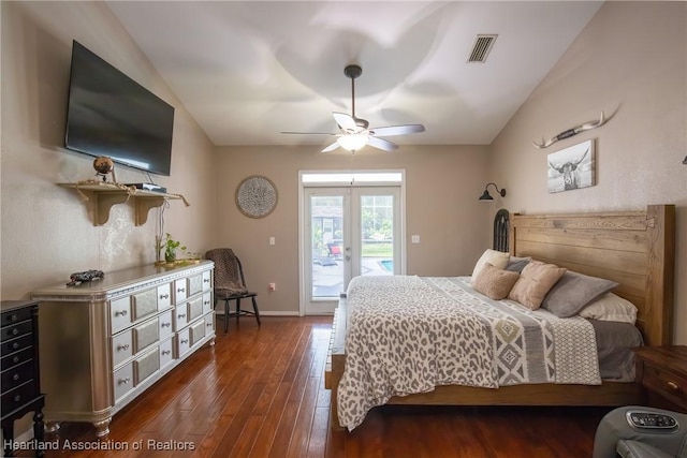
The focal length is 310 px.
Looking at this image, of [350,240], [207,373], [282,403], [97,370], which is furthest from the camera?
[350,240]

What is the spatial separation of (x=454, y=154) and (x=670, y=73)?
108 inches

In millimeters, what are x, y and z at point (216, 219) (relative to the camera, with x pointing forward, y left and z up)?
(4742, 1925, 146)

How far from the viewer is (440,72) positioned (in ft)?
10.6

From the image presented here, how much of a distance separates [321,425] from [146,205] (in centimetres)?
253

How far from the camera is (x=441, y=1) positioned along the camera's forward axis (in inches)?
97.4

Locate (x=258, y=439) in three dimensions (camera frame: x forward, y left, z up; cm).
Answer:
(201, 55, -135)

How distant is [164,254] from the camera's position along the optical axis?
3420 mm

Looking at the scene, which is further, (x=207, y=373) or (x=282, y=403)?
(x=207, y=373)

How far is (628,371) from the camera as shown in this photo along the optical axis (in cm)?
209

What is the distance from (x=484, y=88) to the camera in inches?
137

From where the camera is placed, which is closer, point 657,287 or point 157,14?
point 657,287

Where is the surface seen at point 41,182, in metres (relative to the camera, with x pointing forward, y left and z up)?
(2.09, 2.01, 0.31)

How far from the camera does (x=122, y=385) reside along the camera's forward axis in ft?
7.07

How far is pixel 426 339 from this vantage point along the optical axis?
2098 mm

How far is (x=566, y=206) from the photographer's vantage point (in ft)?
9.89

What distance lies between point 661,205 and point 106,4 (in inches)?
172

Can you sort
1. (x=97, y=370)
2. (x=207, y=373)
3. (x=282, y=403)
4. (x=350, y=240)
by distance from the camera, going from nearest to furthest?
1. (x=97, y=370)
2. (x=282, y=403)
3. (x=207, y=373)
4. (x=350, y=240)

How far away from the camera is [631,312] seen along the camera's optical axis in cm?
216

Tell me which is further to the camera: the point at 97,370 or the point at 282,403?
the point at 282,403

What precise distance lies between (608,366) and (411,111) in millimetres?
3142

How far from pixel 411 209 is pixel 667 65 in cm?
299

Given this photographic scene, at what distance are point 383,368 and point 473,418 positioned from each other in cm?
80
